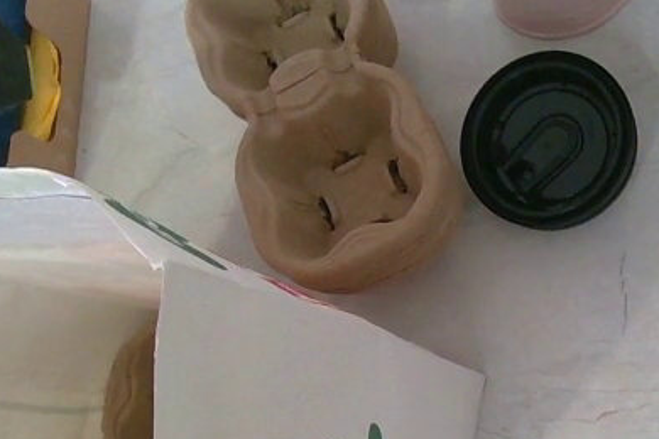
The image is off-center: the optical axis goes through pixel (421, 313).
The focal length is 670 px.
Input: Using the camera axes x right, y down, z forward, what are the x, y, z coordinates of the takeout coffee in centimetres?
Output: [6.9, -9.4, 35.8]
